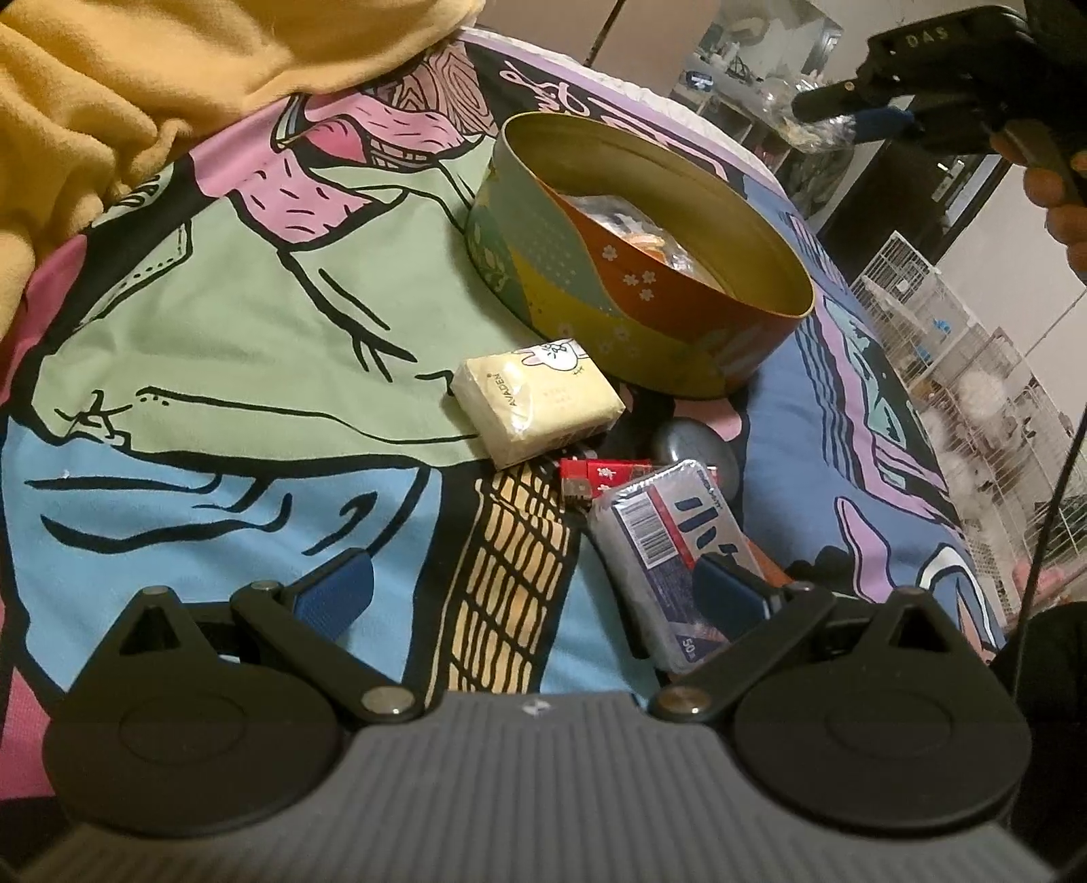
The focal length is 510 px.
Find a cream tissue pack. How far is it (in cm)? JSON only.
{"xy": [537, 408], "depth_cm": 23.7}
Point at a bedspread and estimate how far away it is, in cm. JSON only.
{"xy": [225, 340], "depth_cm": 21.1}
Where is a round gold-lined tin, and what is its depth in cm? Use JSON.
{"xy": [685, 354], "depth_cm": 29.4}
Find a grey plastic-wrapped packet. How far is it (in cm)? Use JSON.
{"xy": [668, 544], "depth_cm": 20.1}
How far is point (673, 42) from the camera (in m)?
1.643
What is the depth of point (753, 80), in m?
2.041
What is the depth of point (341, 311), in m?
0.255
